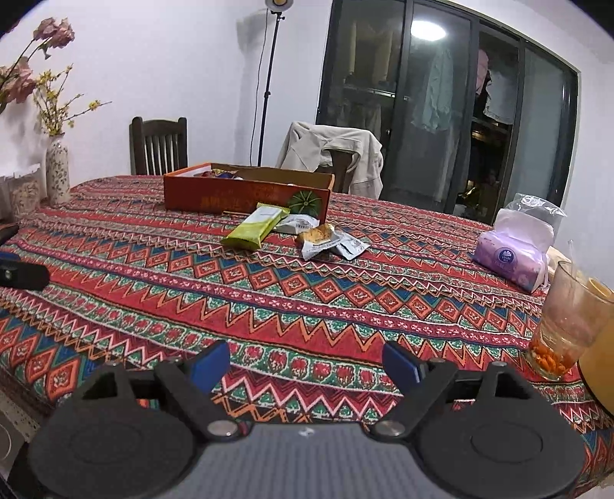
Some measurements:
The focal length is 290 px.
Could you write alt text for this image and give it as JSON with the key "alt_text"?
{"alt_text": "A robot gripper in front of a table with a red patterned cloth, snack packets and an open box, with flowers to the left and a glass-doored wardrobe in the background."}
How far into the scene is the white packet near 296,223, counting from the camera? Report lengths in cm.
45.2
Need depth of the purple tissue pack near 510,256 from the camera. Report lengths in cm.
39.7
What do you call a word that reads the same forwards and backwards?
A palindrome
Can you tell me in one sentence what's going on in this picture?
A black gripper reaches over a table with a boldly patterned cloth, which holds some snack packets, a reddish-brown box, a purple pack and a clear glass container, with chairs and a glass-doored wardrobe behind.
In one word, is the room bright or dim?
Bright
